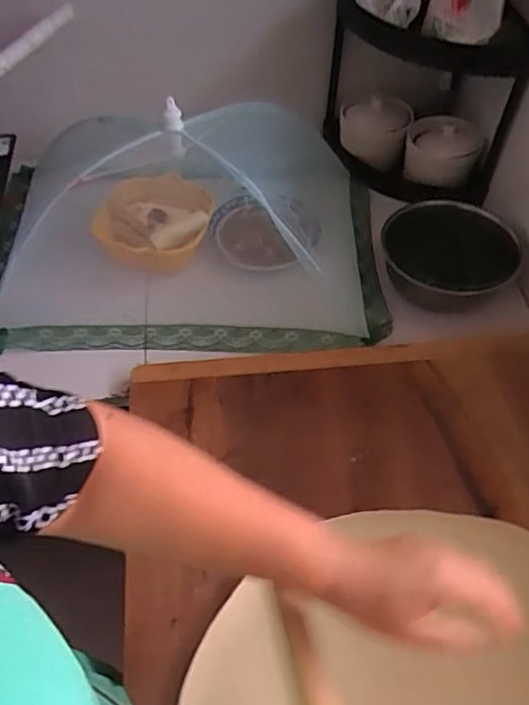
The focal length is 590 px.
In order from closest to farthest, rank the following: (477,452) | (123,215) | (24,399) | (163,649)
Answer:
(24,399), (163,649), (477,452), (123,215)

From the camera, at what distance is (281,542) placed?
38.7 cm

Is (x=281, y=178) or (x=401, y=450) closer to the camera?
(x=401, y=450)

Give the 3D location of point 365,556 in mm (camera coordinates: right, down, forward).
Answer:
(68, 138, 395)

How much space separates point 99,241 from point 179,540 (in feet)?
2.094

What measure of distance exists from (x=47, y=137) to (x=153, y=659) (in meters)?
0.963

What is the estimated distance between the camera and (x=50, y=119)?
3.588ft

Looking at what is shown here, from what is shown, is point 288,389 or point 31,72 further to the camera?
point 31,72

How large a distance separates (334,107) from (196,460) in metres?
0.895

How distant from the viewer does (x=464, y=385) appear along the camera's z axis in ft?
2.549

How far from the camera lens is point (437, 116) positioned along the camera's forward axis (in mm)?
1077

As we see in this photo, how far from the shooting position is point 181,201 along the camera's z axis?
99.6cm

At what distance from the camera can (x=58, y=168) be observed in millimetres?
1025

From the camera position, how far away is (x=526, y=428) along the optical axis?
2.406 feet

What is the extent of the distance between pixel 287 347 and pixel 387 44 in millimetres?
509

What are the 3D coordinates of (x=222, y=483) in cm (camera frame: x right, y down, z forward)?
(-2.8, 8.6, 38.2)

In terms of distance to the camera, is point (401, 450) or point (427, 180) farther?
point (427, 180)

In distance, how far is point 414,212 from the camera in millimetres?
949

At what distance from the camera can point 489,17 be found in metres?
0.823

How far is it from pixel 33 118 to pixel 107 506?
37.63 inches

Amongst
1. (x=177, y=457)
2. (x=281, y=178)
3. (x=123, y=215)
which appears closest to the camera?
(x=177, y=457)

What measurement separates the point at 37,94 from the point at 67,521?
2.999 feet

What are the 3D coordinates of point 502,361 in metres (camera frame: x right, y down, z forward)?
(0.314, 0.013, 0.802)
